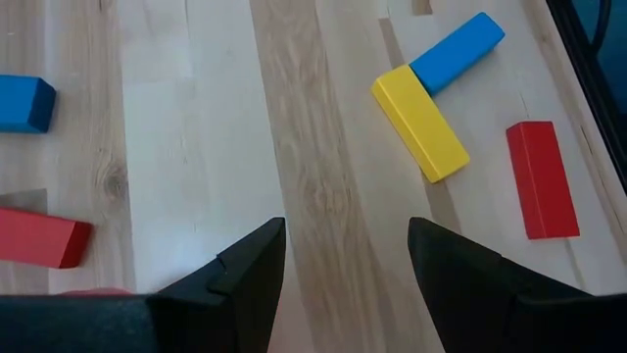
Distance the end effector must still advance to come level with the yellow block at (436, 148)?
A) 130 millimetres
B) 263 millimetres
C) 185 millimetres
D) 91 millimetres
D)
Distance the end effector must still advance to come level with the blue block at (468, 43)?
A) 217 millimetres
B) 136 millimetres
B)
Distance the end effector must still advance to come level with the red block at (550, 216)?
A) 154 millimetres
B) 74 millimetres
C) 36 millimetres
B)
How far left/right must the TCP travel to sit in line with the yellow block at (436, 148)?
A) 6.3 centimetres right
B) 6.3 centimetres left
A)
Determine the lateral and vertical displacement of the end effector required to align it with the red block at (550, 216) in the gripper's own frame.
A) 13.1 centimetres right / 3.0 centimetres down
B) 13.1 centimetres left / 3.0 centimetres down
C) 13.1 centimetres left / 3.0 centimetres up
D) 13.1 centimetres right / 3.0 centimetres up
A)
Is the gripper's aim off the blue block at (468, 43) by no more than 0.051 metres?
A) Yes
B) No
B)
